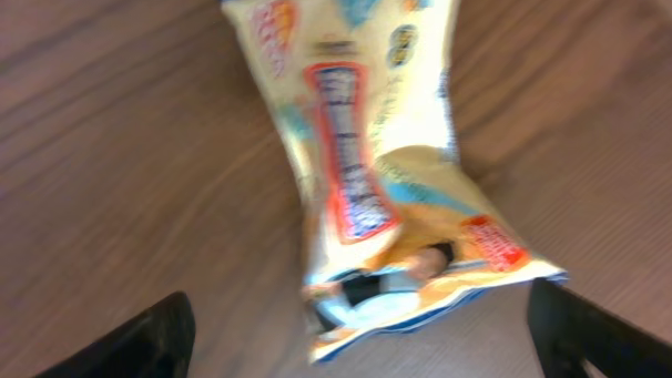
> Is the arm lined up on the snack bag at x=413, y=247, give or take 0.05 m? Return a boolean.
True
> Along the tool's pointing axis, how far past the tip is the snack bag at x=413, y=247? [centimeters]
~6 cm
